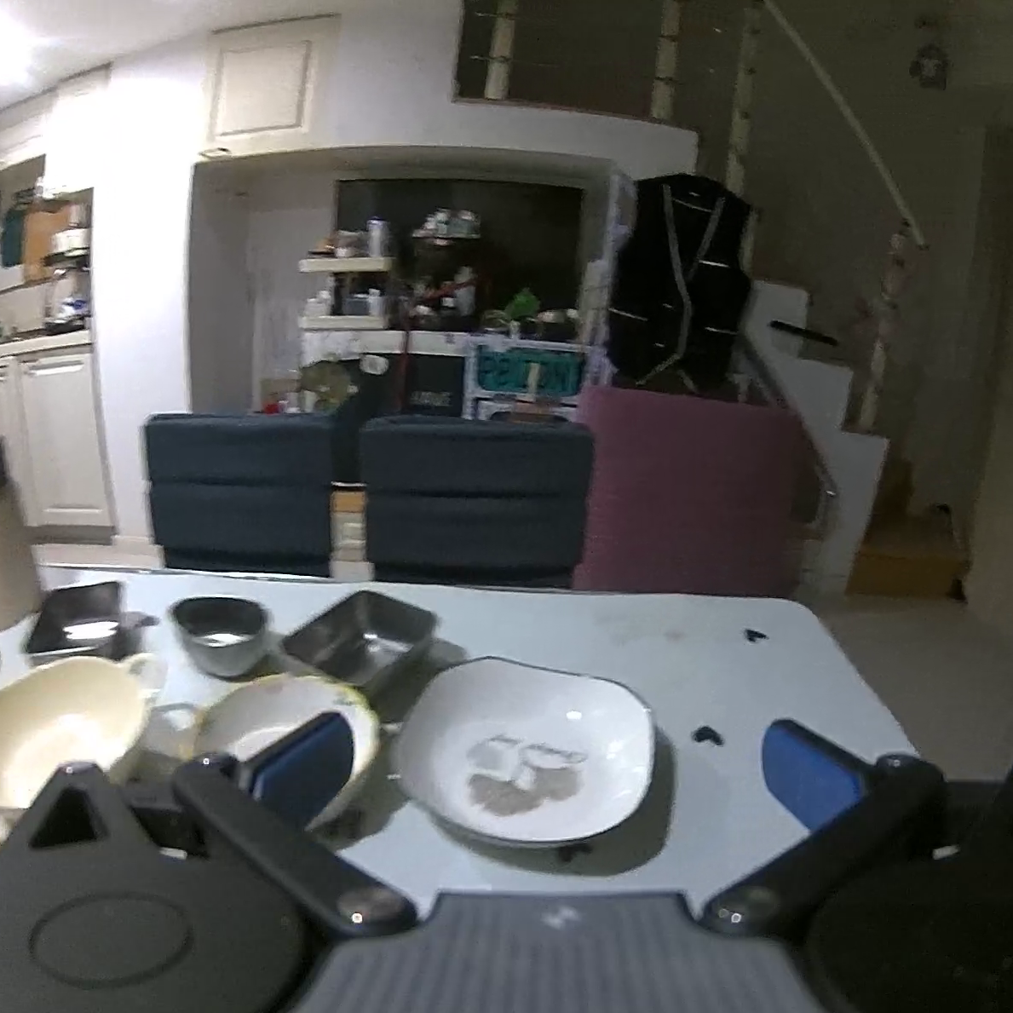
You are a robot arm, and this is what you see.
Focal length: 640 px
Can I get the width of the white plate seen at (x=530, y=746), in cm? 19.5 centimeters
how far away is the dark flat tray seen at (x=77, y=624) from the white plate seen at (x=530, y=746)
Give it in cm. 52.3 centimeters
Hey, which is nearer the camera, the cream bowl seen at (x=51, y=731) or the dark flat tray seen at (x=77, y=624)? the cream bowl
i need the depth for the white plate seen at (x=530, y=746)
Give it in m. 0.509 meters
